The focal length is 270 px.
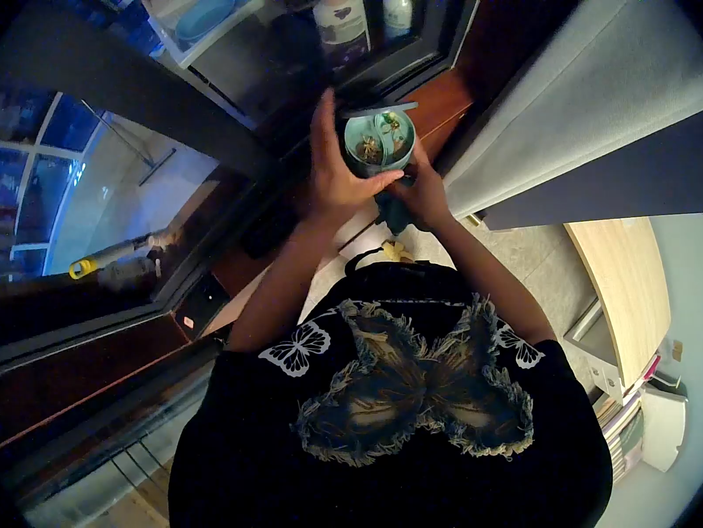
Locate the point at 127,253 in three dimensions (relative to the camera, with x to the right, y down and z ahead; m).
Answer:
(-0.462, -0.021, 0.414)

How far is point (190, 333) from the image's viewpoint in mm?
516

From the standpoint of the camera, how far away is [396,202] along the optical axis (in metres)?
0.433

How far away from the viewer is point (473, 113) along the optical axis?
503mm

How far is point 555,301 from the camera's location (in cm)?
131.5

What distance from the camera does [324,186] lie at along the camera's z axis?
312 mm

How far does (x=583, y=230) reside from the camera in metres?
0.678

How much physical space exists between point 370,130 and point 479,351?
12.85 inches

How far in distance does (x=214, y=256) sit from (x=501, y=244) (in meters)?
1.397

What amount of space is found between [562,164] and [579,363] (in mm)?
1906

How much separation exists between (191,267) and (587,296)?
202.8cm

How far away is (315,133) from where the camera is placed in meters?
0.293

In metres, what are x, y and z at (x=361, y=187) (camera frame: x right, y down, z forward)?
(0.012, -0.094, 0.323)

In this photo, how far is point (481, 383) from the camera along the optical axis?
17.6 centimetres

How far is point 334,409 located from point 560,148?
0.413m

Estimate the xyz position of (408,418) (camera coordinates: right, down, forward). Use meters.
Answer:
(0.040, 0.109, 0.165)

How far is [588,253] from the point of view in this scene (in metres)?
0.693
